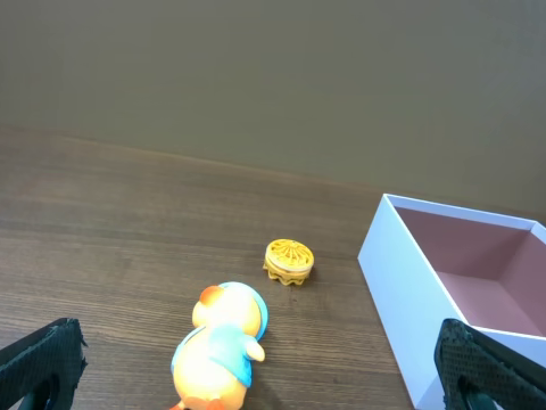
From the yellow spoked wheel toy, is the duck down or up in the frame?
down
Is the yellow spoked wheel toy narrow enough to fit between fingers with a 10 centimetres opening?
yes
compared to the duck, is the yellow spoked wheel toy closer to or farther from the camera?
farther
